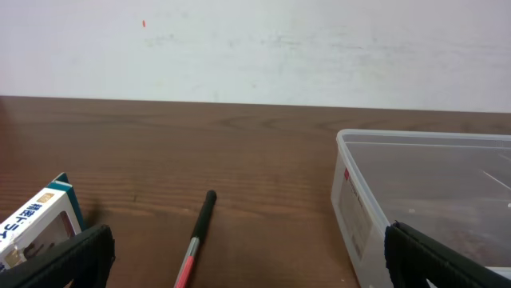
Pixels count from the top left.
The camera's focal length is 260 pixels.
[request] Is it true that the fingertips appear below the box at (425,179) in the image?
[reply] Yes.
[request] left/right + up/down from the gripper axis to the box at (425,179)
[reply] Right: 0.237 metres, down: 0.132 metres.
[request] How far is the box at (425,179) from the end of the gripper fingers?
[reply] 0.359 metres.
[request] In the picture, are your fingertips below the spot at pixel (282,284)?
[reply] No.
